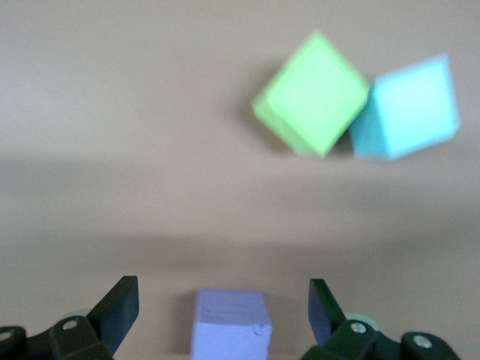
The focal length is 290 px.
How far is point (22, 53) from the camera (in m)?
0.233
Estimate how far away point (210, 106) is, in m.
0.256
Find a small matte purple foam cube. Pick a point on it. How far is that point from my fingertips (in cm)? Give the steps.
Where the fingertips would meet: pixel (224, 293), depth ≈ 16.4 cm
Small matte purple foam cube: pixel (231, 324), depth ≈ 22.2 cm
Ahead = object depth − fingertip depth = 22.2 − 16.4 = 5.8 cm
Right of the fingertips ≈ 0.2 cm
Down from the fingertips ≈ 4.6 cm
Straight-line distance = √(ahead² + right² + down²) = √(5.8² + 0.2² + 4.6²) = 7.4 cm
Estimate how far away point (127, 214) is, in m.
0.259
